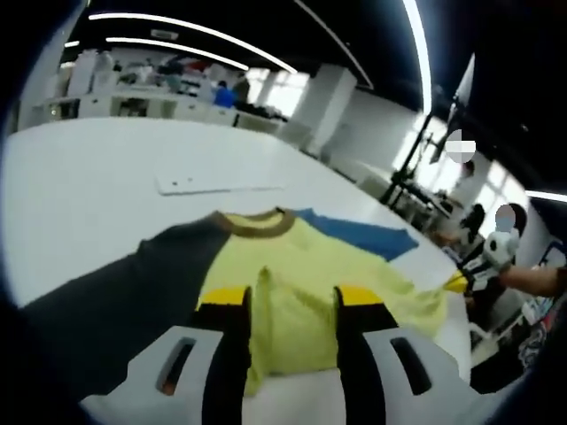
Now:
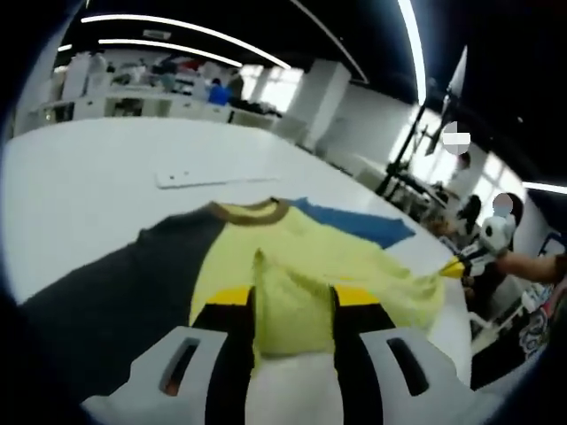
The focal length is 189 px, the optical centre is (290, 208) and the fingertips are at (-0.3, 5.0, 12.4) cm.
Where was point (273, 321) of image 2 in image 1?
[278, 340]
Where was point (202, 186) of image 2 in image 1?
[206, 193]
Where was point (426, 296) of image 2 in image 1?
[429, 311]
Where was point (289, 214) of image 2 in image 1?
[295, 226]
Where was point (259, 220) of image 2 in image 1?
[263, 232]
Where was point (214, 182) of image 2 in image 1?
[218, 190]
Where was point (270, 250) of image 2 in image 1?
[275, 265]
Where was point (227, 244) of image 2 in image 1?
[230, 257]
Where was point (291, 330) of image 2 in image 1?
[295, 349]
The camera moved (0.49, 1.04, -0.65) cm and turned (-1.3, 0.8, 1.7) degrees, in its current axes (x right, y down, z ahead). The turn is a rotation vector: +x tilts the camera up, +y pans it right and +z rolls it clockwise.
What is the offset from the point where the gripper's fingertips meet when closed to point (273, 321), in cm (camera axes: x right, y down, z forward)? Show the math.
Match in image 1: (278, 340)
Lens distortion: too large to triangulate
Estimated depth ≈ 13.1 cm
Right of the camera ≈ -1.4 cm
Down from the camera ≈ 9.1 cm
Offset = (right, down, depth) − fingertips = (-1.4, 9.1, 13.1) − (-0.3, 5.0, 12.4) = (-1.1, 4.1, 0.7) cm
If I closed now, would that point be between the fingertips? no
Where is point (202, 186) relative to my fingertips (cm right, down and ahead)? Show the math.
Match in image 1: (206, 193)
Lens distortion: small
With the camera's turn undone = (206, 193) rotated by (1.3, -0.8, -1.7) degrees = (202, 191)
Parallax in y = 191 − 186 = 5 px, too small to triangulate
Estimated depth ≈ 28.3 cm
Right of the camera ≈ -14.5 cm
Down from the camera ≈ -3.6 cm
Offset = (right, down, depth) − fingertips = (-14.5, -3.6, 28.3) − (-0.3, 5.0, 12.4) = (-14.2, -8.6, 15.9) cm
If I closed now, would that point be between the fingertips? no
